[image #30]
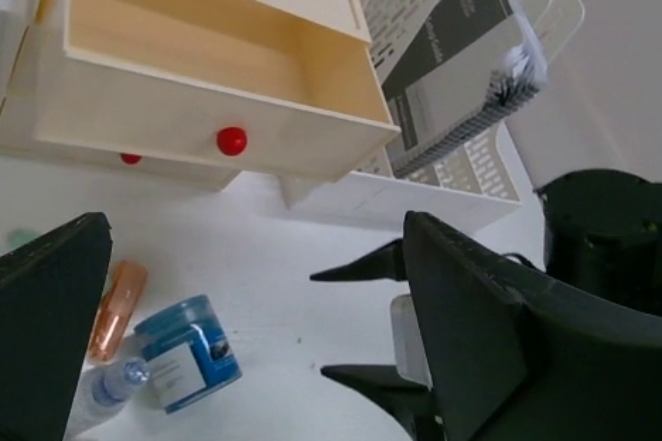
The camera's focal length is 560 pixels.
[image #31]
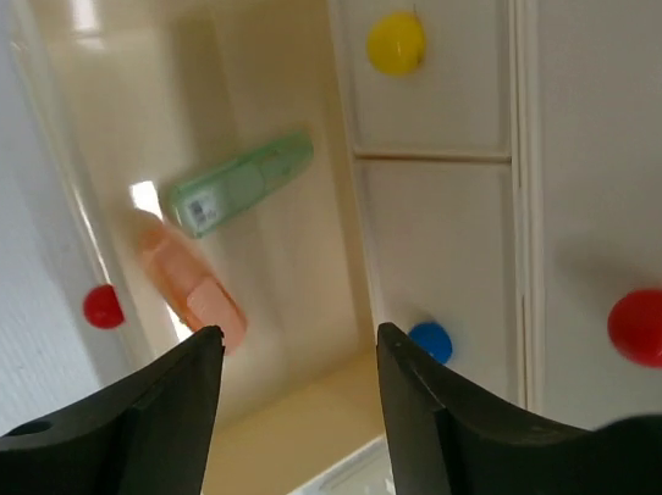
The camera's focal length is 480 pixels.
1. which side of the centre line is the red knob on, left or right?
Right
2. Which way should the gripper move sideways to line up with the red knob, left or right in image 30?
Left
